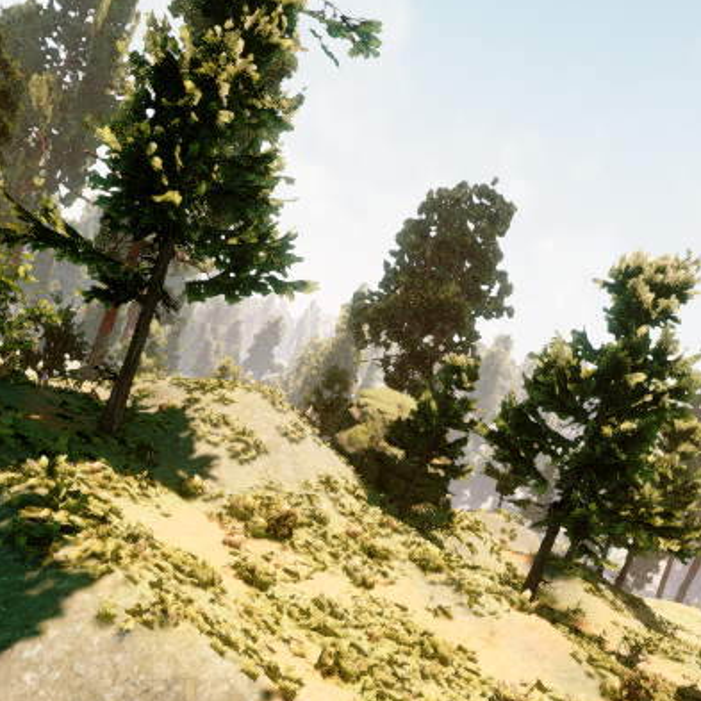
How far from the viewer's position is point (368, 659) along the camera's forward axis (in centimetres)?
893

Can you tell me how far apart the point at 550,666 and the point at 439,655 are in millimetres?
2688

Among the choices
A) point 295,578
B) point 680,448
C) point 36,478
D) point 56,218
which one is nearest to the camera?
point 36,478

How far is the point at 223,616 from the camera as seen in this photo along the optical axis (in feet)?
27.0

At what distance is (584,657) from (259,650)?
774cm

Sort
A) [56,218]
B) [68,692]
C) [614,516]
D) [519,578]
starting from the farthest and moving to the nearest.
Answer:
[519,578]
[614,516]
[56,218]
[68,692]

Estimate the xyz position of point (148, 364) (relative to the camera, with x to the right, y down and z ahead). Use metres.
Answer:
(-26.12, 2.18, 73.70)

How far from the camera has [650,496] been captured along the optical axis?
923 inches

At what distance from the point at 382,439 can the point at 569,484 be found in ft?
26.9

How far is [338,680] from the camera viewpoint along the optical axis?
25.9ft

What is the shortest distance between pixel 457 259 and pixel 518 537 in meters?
20.9

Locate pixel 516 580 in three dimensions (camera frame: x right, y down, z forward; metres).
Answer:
(5.83, 8.14, 19.30)

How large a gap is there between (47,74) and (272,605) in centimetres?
8021

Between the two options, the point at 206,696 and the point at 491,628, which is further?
the point at 491,628

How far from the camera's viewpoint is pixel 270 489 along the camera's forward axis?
47.2 feet

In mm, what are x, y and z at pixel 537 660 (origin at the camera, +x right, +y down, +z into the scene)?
(3824, 6346, 10995)

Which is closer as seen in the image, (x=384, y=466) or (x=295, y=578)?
(x=295, y=578)

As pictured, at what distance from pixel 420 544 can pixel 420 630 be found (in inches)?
152

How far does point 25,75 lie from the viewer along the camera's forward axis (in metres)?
40.0

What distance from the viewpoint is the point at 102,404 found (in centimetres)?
1554

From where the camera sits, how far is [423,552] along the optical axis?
1455cm

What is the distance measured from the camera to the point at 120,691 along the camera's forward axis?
19.5 ft

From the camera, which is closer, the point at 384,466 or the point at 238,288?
the point at 238,288
